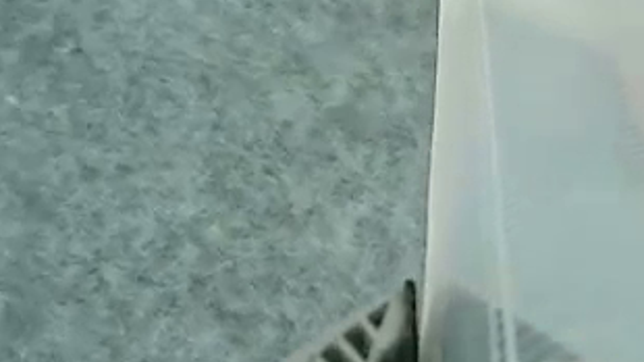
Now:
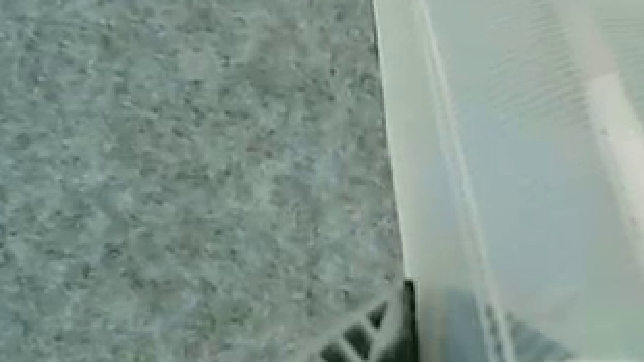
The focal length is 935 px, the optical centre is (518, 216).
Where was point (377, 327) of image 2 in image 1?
on the gripper
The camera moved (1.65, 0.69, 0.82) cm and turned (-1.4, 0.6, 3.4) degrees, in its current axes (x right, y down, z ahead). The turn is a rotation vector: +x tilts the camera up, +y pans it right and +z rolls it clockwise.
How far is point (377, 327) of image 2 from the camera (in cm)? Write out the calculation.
Match in image 1: it moves with the camera, so can't triangulate
Depth ≈ 12.9 cm
